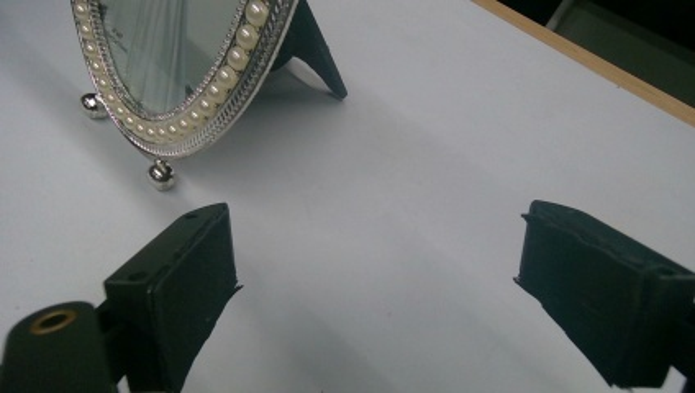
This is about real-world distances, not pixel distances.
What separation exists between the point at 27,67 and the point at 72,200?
0.094 m

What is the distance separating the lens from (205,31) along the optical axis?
12.4 cm

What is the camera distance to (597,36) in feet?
4.635

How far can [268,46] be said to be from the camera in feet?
0.352

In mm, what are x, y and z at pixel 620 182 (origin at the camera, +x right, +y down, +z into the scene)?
(189, -9, 244)

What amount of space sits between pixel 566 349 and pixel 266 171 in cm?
16.2

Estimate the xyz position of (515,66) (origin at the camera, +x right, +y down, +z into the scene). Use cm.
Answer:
(14.6, -11.2, 30.6)

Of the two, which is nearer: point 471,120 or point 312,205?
point 312,205

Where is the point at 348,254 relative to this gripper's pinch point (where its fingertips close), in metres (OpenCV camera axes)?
(-0.008, 0.020, 0.049)

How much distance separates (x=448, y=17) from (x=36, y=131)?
32.5 cm

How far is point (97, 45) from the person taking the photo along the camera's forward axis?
155 millimetres

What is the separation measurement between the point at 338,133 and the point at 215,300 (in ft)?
0.466

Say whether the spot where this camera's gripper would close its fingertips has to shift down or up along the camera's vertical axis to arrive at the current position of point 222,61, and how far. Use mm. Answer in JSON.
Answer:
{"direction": "up", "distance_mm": 51}

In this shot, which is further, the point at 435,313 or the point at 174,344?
the point at 435,313

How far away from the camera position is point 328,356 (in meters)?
0.134

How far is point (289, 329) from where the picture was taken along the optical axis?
13.6 centimetres

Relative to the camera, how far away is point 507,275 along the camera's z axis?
0.573 feet

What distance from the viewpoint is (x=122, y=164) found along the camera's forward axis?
0.162 m

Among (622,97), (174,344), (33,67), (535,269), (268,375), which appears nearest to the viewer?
(174,344)

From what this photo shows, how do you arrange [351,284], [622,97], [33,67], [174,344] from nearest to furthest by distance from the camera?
[174,344], [351,284], [33,67], [622,97]

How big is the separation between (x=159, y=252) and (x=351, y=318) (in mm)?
93

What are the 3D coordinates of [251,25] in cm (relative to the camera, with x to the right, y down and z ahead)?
(-2.9, -5.2, 10.8)

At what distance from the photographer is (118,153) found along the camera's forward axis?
165mm

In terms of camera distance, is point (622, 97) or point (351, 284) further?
point (622, 97)

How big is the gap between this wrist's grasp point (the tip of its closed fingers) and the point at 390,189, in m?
0.080

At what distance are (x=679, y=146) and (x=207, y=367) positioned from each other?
1.239 ft

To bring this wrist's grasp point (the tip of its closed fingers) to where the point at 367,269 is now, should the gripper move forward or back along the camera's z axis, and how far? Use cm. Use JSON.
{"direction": "forward", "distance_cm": 4.7}
